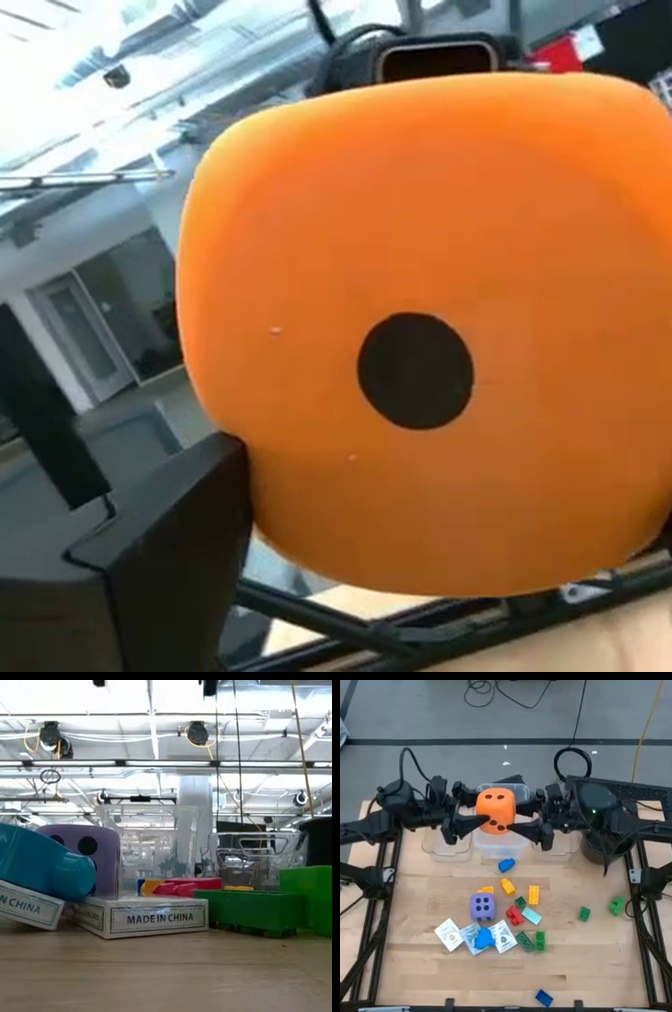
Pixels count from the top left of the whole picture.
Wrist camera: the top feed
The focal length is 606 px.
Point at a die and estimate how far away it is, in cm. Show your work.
Location: (434, 281)
Endpoints: (424, 79), (467, 597)
Size in pixels = sqrt((467 - 424)^2 + (597 - 79)^2) = 520 px
Actual size: about 7.6 cm
Depth = focal length * actual size / size in pixels = 606 * 7.6 / 520 = 8.9 cm
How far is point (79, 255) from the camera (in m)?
4.747
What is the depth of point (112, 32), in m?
3.791
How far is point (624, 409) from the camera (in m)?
0.082
